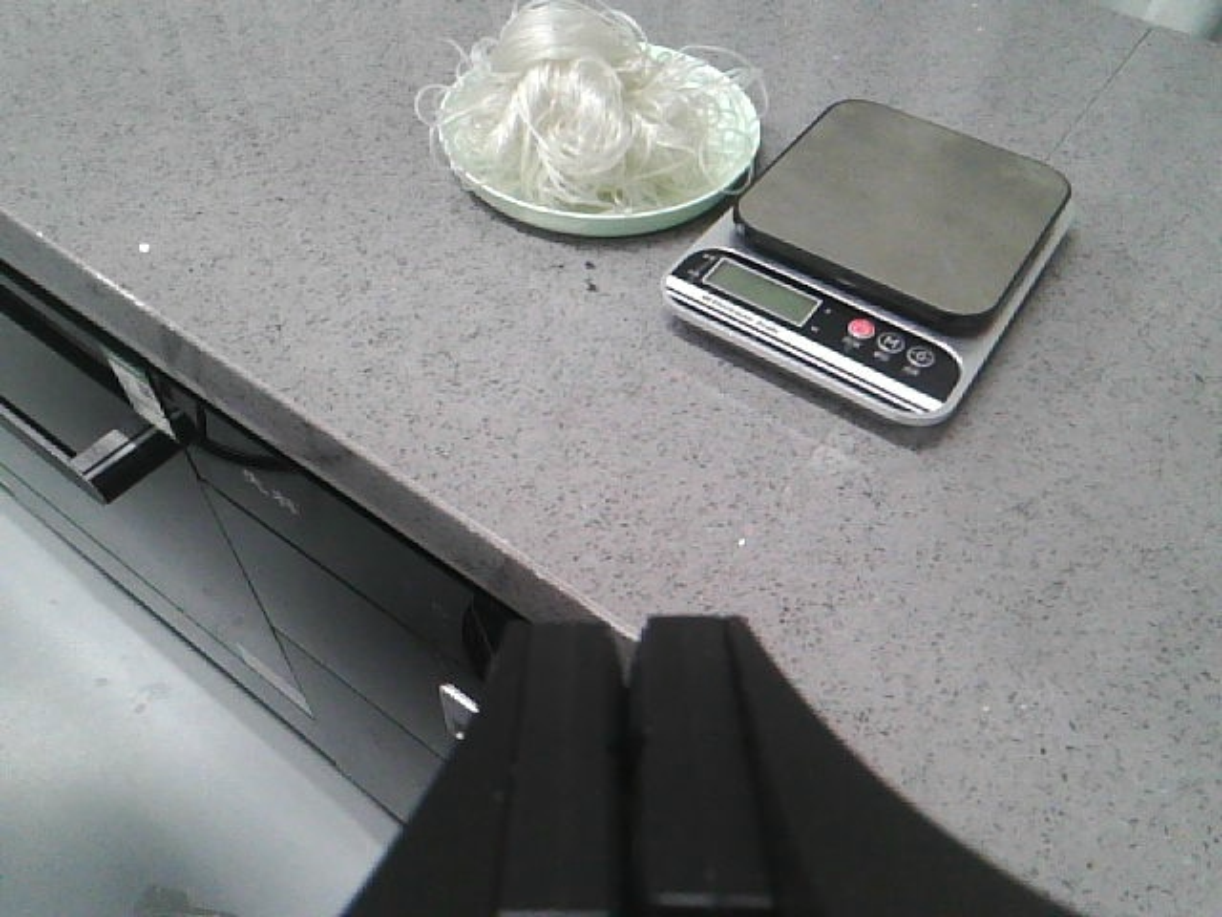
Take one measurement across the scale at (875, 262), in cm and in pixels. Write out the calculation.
True size ≈ 14.1 cm
Opposite edges: (751, 185), (1012, 316)
Size in pixels = √((1012 − 751)² + (316 − 185)²) = 292 px
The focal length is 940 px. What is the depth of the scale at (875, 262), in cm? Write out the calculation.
Distance = focal length × true size / size in pixels = 940 × 14.1 / 292 = 45.4 cm
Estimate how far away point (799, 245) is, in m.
0.451
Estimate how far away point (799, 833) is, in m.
0.071
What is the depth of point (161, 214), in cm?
50.3
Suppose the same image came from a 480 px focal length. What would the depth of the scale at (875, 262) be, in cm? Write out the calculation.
Distance = focal length × true size / size in pixels = 480 × 14.1 / 292 = 23.2 cm
